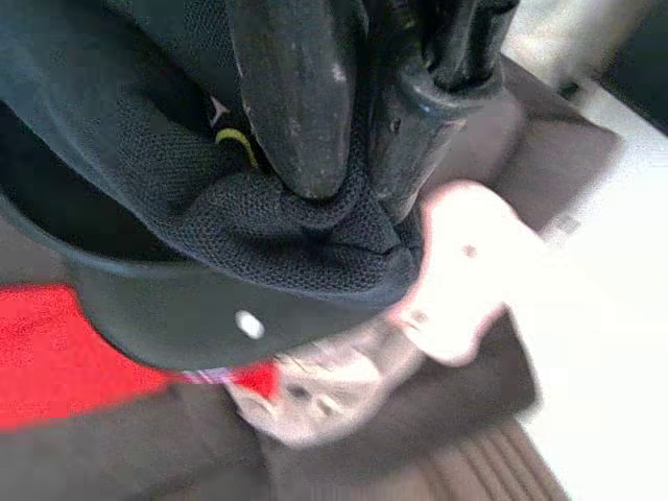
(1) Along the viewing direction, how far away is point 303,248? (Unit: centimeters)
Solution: 8.2
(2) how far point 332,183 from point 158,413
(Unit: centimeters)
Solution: 93.8
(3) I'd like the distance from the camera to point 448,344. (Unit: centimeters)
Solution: 88.6
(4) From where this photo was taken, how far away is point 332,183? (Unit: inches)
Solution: 2.8
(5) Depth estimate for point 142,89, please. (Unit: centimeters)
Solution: 10.8
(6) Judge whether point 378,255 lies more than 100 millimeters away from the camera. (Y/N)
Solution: N
